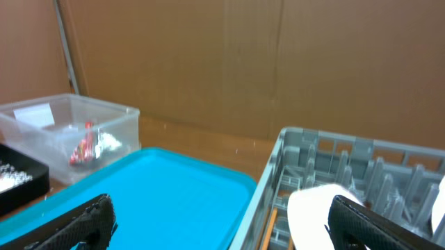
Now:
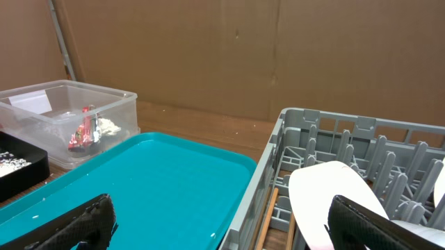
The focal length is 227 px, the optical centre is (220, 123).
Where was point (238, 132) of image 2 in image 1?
[237, 150]
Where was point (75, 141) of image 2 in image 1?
[76, 155]
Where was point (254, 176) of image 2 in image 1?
[255, 195]
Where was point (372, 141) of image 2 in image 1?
[370, 163]
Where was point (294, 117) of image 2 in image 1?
[293, 137]
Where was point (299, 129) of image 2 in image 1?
[298, 150]
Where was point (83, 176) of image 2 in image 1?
[83, 191]
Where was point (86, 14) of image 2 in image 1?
[93, 31]
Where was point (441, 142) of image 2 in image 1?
[439, 164]
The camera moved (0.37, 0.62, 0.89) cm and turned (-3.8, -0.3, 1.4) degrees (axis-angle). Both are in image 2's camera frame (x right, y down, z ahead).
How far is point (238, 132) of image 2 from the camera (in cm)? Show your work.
Same point in image 1: (237, 150)
Lens distortion: small
With the camera's turn undone = (237, 150) rotated by (3.8, 0.3, -1.4) degrees = (239, 134)
Shift in y = 134 - 132 = 2 px, too small to triangulate
Depth ~ 57.5 cm
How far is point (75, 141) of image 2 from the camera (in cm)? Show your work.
Same point in image 1: (76, 155)
Lens distortion: small
With the camera's turn undone = (76, 155) rotated by (3.8, 0.3, -1.4) degrees = (79, 143)
Shift in x = 79 - 75 = 4 px, too small to triangulate
Depth ~ 41.4 cm
